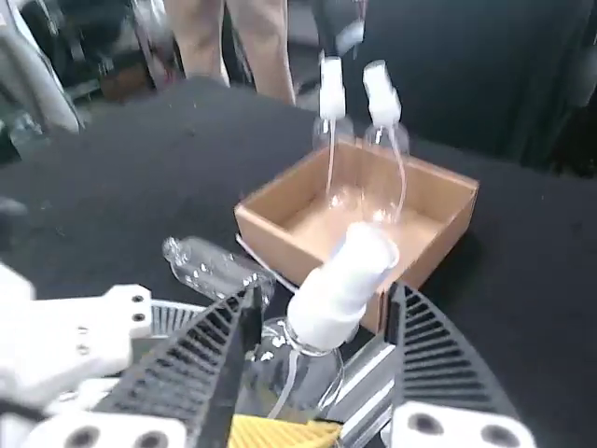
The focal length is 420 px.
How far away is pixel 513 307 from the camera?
309 millimetres

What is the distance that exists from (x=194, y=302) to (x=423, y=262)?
18.4 centimetres

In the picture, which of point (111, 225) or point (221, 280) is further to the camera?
point (111, 225)

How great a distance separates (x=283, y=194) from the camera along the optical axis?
38.2 cm

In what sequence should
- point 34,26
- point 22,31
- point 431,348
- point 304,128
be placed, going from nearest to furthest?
point 431,348 < point 304,128 < point 22,31 < point 34,26

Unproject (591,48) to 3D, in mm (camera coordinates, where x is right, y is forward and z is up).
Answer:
(423, 595, 242)

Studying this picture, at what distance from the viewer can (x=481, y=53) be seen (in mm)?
618

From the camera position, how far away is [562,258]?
0.336 meters

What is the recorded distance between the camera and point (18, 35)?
126.3cm

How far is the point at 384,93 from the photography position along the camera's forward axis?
1.082 ft

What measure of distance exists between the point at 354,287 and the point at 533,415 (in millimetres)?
206

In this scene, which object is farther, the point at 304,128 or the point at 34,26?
the point at 34,26

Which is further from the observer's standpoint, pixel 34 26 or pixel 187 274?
pixel 34 26

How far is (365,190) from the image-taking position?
41.0cm

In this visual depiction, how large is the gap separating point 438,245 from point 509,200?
113mm

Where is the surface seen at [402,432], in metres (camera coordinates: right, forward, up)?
(0.020, 0.076, -0.038)

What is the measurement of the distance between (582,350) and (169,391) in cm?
29.6

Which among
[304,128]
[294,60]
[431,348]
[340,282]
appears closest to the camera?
[431,348]

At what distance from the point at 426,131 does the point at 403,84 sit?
91mm

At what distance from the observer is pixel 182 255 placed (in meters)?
0.355

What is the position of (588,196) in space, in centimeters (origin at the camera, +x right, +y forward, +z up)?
(26.4, 37.9, 2.0)

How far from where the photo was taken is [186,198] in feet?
1.467

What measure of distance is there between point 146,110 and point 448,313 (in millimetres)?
485
